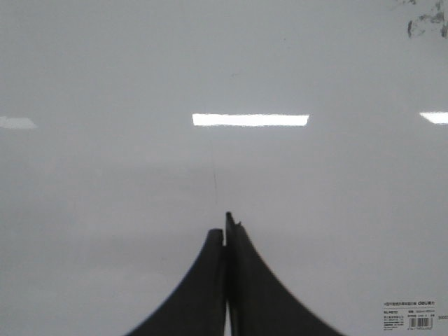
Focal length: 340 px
In the eye-in-hand camera, how far vertically is the white label seen at column 407, row 316 from the gripper's approach line? Roughly is fine. -> Down by 17 centimeters.
Distance between end-effector fingertips and the bare board seen at column 106, row 70? Roughly is fine. -> 25 centimeters.
What is the lateral distance, with direction, from the gripper tips to the white label seen at column 407, row 316? Roughly is fine. -> Right by 16 centimeters.
